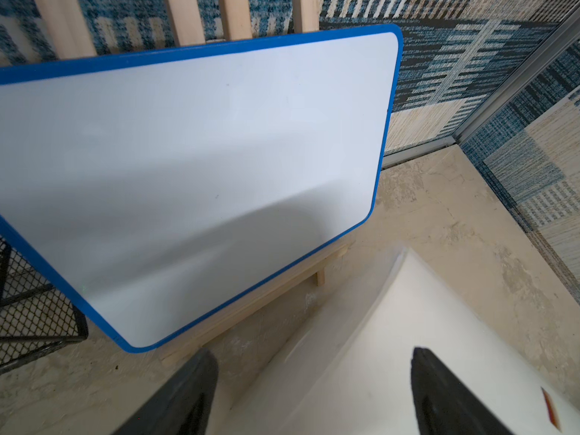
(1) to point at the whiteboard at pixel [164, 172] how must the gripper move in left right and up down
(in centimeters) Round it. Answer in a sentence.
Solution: Getting the TCP in line with the whiteboard takes 9 centimetres left and 4 centimetres up.
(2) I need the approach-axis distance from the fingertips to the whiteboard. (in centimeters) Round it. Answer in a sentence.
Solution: The forward offset of the whiteboard from the gripper's fingertips along the tool axis is 8 centimetres.
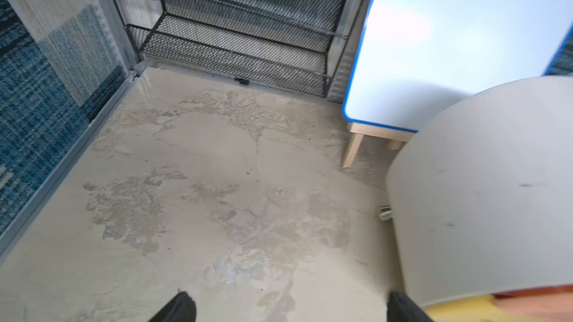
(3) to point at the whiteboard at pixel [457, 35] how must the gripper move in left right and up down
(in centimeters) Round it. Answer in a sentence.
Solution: Getting the TCP in line with the whiteboard at pixel [457, 35] takes 23 centimetres right and 11 centimetres up.
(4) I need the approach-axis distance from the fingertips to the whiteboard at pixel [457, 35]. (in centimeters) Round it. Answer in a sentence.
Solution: The forward offset of the whiteboard at pixel [457, 35] from the gripper's fingertips along the tool axis is 31 centimetres.
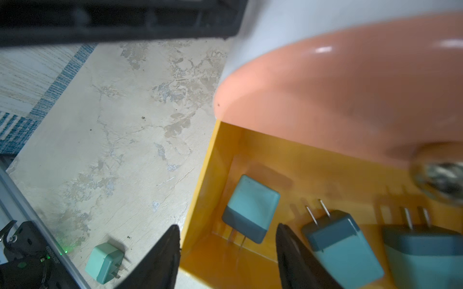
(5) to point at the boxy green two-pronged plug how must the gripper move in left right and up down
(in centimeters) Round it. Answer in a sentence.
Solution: Getting the TCP in line with the boxy green two-pronged plug takes 21 centimetres left and 20 centimetres down.
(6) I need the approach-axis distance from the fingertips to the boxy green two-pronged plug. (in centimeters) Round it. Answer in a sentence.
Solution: The forward offset of the boxy green two-pronged plug from the gripper's fingertips along the tool axis is 10 centimetres.
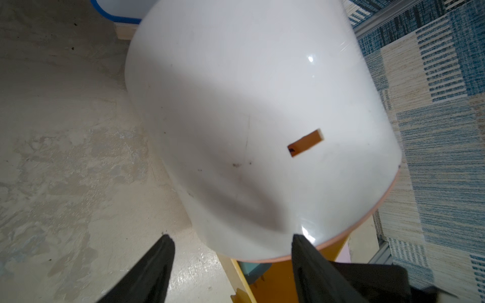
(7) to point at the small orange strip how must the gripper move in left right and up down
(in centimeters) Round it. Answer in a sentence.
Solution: Getting the TCP in line with the small orange strip takes 4 centimetres right and 5 centimetres up.
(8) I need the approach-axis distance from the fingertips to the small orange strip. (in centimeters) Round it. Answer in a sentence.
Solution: The forward offset of the small orange strip from the gripper's fingertips along the tool axis is 3 centimetres.
